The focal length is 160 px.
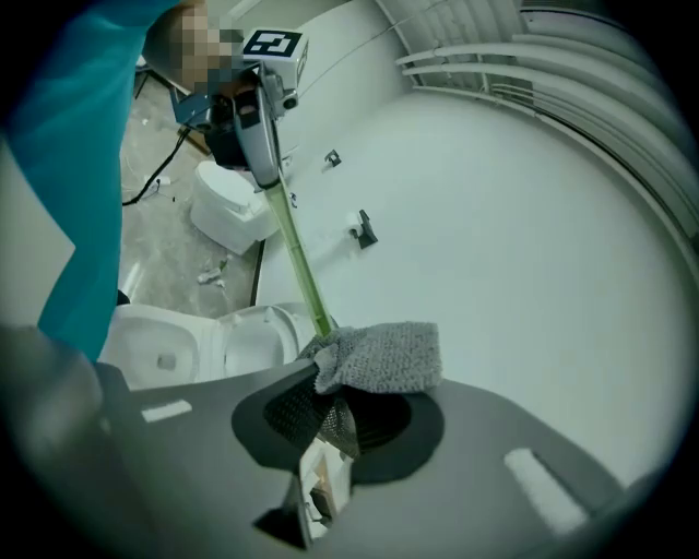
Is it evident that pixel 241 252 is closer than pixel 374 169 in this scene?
No

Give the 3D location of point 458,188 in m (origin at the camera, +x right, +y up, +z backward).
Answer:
(0.542, 0.419, -0.654)

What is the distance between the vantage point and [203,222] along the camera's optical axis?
100.1 centimetres

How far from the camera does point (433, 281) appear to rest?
57.1 cm

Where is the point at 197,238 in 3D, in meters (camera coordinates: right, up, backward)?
(-1.153, 0.284, -1.011)

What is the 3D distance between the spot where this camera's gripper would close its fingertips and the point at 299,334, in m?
0.313

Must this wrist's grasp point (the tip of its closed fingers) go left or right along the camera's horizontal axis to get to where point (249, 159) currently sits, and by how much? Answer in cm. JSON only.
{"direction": "left", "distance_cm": 8.6}

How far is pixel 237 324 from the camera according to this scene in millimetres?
525

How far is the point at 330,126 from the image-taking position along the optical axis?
188.2 centimetres

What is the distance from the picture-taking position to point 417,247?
0.662m

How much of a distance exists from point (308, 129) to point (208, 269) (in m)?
2.273

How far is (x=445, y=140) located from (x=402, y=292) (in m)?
1.088

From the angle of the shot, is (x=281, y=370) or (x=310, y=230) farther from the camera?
(x=310, y=230)

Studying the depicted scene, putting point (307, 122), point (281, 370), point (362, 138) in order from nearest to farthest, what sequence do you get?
point (281, 370) < point (362, 138) < point (307, 122)

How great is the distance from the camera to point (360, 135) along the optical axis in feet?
4.919

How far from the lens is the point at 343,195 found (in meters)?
1.127

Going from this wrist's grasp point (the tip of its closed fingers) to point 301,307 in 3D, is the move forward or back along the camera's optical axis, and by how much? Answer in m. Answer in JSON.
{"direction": "forward", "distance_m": 0.402}

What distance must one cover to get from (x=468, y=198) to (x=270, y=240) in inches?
60.81

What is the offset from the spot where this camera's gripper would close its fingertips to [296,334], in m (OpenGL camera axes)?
(-0.114, -0.093, -0.277)

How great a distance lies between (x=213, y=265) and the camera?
1.068 metres

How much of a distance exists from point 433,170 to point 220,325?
131.4cm

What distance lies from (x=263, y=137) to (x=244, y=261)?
1485 millimetres

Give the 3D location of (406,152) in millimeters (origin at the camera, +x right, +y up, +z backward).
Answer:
(430, 869, -971)

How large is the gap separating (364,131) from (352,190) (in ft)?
3.665

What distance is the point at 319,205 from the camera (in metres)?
1.244

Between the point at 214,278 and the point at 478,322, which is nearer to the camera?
the point at 478,322

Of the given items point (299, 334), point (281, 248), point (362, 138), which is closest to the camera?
point (299, 334)
